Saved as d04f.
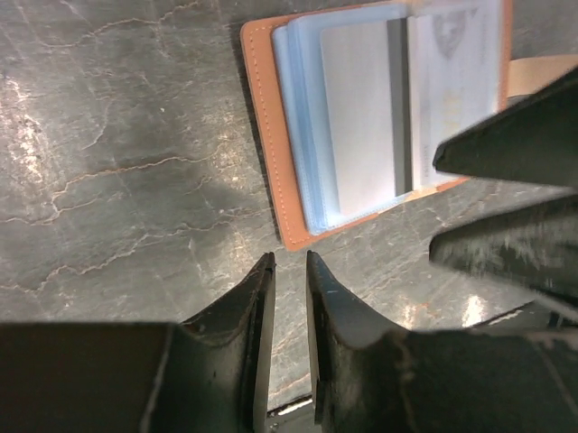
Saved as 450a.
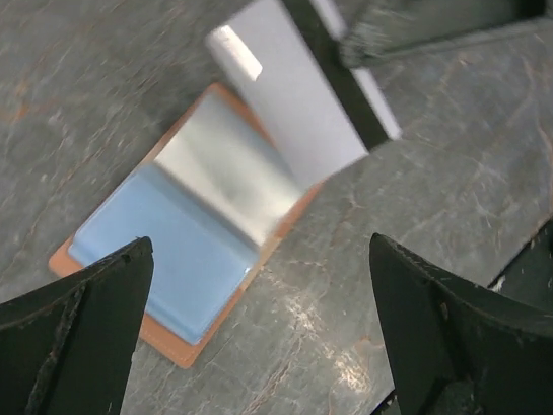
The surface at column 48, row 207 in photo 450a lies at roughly 237 mm from the camera.
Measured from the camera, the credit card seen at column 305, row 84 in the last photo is 171 mm away.
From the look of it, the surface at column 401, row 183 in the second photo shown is 309 mm from the camera.
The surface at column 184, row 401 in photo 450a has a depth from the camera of 241 mm.
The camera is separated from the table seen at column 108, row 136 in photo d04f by 133 mm.
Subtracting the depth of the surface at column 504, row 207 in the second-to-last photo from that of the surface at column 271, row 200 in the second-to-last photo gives -86 mm.
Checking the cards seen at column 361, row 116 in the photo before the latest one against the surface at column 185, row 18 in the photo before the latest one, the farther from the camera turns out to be the cards seen at column 361, row 116 in the photo before the latest one.
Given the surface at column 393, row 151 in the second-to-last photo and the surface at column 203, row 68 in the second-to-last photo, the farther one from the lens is the surface at column 393, row 151 in the second-to-last photo.
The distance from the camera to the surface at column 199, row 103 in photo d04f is 143 mm.
